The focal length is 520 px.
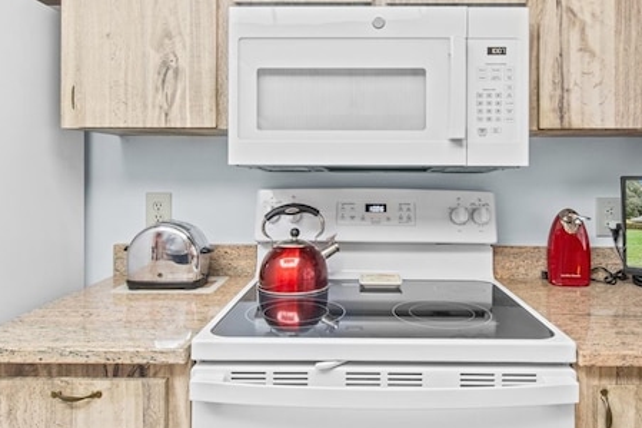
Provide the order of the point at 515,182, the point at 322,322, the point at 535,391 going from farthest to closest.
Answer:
the point at 515,182
the point at 322,322
the point at 535,391

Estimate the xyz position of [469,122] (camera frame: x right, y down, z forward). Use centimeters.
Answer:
(36, -22, 123)

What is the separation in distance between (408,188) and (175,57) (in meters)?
0.79

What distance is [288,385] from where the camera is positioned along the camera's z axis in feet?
3.42

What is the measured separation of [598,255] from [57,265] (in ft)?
5.44

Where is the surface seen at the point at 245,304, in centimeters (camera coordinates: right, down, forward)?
(-19, 23, 135)

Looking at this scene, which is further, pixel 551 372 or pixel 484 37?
pixel 484 37

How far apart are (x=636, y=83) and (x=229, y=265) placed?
1295 millimetres

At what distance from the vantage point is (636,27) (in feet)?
4.14

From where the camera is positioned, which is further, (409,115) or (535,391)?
(409,115)

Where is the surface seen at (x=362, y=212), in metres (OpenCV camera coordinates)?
(0.13, -0.01, 1.61)

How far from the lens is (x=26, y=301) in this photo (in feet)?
4.66

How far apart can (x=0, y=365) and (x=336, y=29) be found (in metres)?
1.01

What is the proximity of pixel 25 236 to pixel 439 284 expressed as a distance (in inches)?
45.1

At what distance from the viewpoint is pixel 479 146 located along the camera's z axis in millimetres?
1237

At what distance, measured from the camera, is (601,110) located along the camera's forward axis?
4.21 feet

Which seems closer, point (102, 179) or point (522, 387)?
point (522, 387)

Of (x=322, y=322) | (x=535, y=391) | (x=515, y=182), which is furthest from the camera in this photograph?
(x=515, y=182)

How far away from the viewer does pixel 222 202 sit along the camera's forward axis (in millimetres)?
1727

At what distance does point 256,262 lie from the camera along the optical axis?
1.71 m

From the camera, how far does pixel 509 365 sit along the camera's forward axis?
40.5 inches

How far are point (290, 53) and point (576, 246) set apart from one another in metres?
1.00

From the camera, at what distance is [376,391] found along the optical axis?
3.27ft
